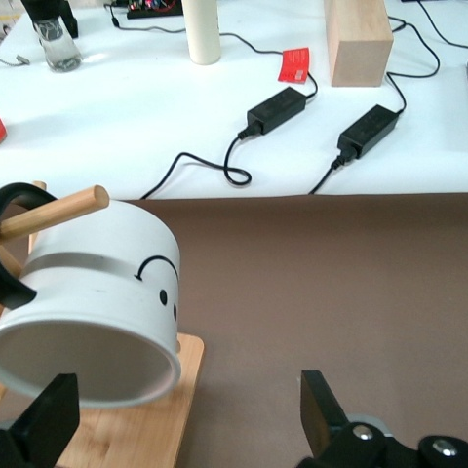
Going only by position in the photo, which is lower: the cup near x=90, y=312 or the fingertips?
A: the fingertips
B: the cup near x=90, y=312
A: the fingertips
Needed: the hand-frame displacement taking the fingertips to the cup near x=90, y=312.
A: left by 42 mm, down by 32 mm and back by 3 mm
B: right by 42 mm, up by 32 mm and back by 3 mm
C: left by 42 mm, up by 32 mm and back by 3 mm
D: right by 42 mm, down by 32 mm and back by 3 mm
C: left by 42 mm, up by 32 mm and back by 3 mm
